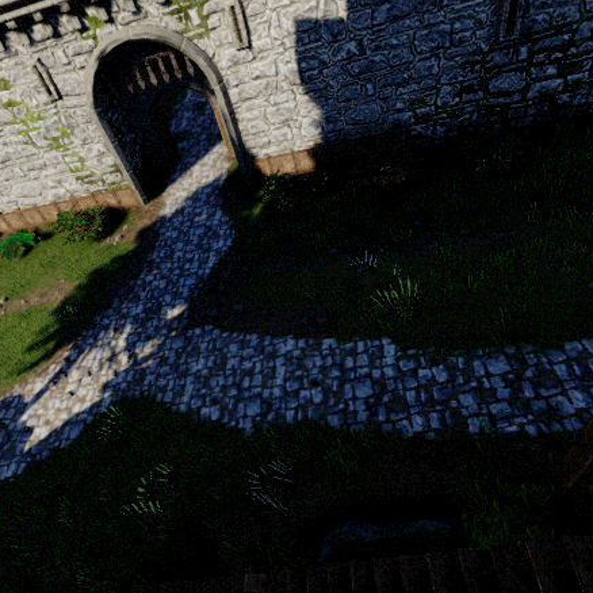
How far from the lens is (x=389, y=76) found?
15.8 m

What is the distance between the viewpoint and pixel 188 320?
14150 millimetres

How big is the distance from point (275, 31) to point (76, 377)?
43.2 ft

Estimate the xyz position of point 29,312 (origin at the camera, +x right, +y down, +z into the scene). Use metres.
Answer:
(-10.51, 0.61, 15.95)

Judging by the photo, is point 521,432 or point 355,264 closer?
point 521,432

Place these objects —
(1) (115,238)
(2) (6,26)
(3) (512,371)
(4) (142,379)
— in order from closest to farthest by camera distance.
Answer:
(3) (512,371)
(4) (142,379)
(2) (6,26)
(1) (115,238)

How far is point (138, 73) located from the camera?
15699mm

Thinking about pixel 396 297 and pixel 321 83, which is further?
pixel 321 83

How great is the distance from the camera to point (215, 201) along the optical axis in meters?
18.3

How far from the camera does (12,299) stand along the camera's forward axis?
16.6 metres

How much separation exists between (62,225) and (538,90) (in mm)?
19049

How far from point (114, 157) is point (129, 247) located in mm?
3807

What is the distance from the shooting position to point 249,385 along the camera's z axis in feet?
37.6

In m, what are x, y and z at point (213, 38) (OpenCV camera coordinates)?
(-2.86, -8.71, 14.47)

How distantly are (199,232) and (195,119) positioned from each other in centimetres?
956

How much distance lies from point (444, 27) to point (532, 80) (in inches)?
154

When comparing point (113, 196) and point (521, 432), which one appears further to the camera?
point (113, 196)

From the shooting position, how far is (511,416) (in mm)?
8723

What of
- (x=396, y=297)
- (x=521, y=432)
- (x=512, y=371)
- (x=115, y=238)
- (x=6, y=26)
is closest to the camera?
(x=521, y=432)

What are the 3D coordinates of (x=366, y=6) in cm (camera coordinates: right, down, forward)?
(214, -921, 1413)

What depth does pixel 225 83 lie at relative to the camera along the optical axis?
15589 mm

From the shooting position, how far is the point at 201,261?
15956mm

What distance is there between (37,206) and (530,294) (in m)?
19.8
